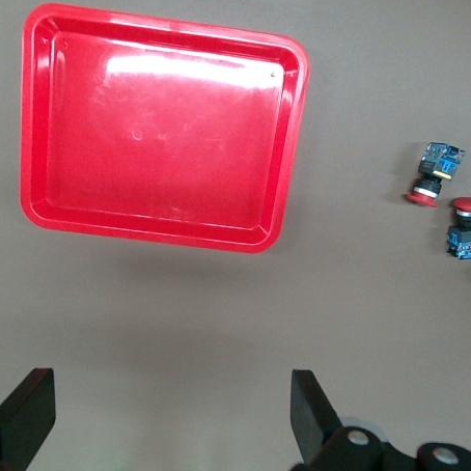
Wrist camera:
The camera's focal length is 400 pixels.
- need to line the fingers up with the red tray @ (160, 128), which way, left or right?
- left
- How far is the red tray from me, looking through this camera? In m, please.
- 0.507m
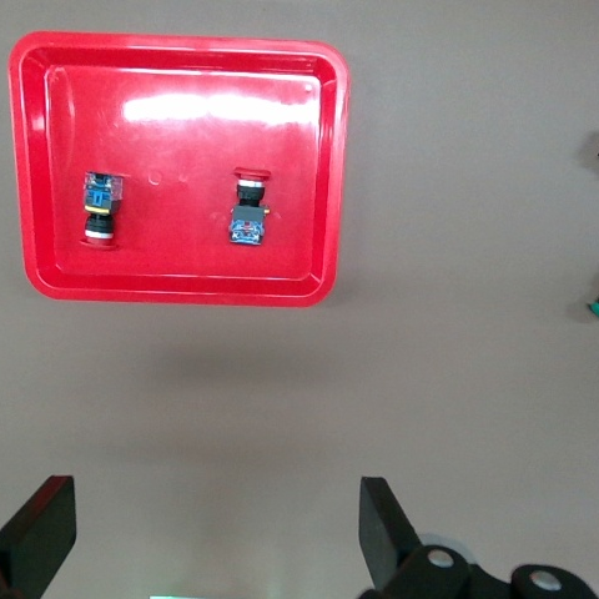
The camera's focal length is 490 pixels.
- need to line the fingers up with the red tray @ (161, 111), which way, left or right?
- left
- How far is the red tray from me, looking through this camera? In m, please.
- 0.500m
